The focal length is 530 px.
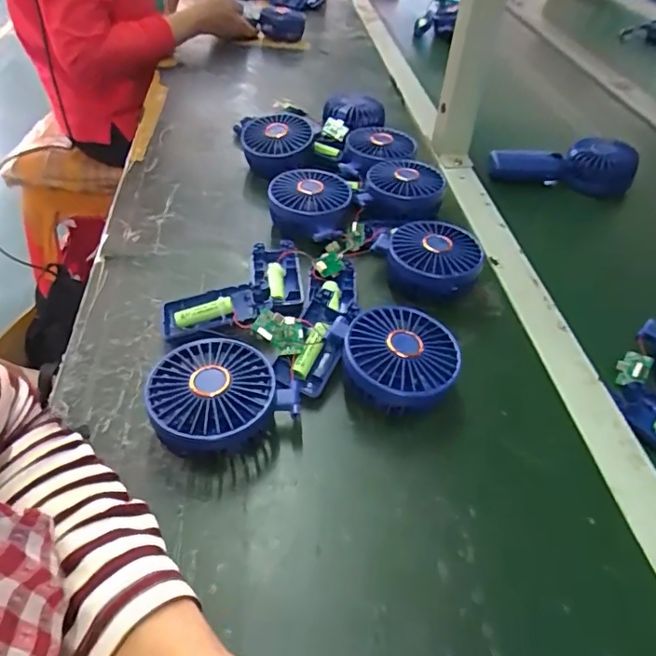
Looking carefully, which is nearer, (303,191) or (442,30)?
(303,191)

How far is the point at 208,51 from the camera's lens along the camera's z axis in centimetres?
91.6

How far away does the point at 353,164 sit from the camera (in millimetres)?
629

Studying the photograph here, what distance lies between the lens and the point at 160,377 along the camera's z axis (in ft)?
1.197

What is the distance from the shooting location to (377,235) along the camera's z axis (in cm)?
54.5

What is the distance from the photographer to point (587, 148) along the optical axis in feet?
2.185

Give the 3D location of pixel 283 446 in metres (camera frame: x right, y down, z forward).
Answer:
(-0.033, 0.089, 0.392)

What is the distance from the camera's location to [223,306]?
447 millimetres

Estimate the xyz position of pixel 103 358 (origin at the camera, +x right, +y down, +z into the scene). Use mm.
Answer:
(-183, 25, 430)

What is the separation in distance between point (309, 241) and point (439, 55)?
2.194 ft

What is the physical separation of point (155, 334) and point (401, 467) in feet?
0.768

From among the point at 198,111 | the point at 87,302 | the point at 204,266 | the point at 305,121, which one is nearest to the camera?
the point at 87,302

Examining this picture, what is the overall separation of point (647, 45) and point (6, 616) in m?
1.649

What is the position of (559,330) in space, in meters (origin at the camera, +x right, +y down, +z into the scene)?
(0.211, 0.002, 0.479)

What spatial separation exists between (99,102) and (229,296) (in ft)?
1.998

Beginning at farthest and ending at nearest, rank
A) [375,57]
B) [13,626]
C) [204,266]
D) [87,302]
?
[375,57] > [204,266] > [87,302] > [13,626]

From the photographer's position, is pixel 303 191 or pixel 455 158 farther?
pixel 455 158

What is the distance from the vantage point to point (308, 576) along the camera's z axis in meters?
0.322

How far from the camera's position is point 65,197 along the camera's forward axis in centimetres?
101.1

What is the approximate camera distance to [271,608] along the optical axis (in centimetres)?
31.4

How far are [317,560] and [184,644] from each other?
126 millimetres

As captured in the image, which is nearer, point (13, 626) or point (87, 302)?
point (13, 626)

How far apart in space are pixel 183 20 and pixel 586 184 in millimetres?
702
